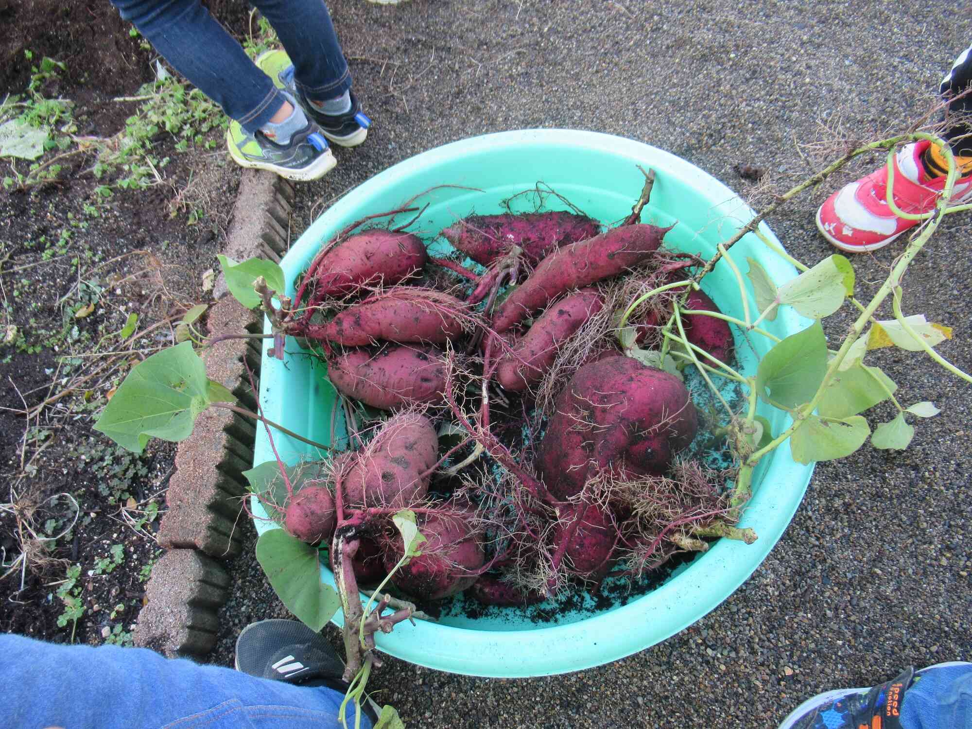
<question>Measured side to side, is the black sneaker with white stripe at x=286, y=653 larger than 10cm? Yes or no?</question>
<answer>No</answer>
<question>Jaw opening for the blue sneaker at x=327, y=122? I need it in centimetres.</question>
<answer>Close to 7.6cm.</answer>
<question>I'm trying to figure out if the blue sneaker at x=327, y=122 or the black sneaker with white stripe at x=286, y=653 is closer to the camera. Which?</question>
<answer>The black sneaker with white stripe, it seems.</answer>
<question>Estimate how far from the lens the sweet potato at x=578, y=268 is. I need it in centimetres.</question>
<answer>70.2cm, roughly.</answer>
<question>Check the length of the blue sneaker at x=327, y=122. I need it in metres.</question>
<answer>Approximately 0.197m.</answer>
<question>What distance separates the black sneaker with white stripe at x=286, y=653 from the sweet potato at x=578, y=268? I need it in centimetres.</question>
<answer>51.2cm or so.</answer>
